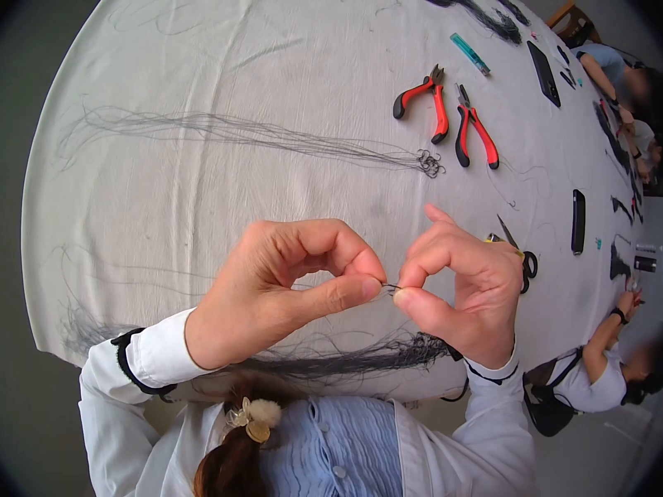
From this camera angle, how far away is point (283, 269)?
12.9 cm

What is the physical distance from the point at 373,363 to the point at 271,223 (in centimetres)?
21.6

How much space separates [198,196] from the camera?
0.219 m

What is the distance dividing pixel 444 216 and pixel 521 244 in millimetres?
235

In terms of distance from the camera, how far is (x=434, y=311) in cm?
12.0

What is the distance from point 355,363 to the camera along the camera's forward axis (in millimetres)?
266

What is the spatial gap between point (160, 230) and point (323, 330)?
7.78 inches

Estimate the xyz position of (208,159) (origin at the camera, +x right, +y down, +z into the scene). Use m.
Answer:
(-0.120, -0.087, 0.217)

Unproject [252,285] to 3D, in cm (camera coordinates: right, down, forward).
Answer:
(-3.9, 1.8, 11.9)

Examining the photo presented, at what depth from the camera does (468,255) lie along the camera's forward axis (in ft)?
0.390

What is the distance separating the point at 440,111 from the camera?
0.825 ft

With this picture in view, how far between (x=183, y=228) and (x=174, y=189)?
41 millimetres

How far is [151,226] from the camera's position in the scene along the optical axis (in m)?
0.210

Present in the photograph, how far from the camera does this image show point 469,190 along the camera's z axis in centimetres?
28.1

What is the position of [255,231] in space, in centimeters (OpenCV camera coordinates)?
(-3.8, -0.9, 12.6)

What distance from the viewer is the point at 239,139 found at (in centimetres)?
22.2
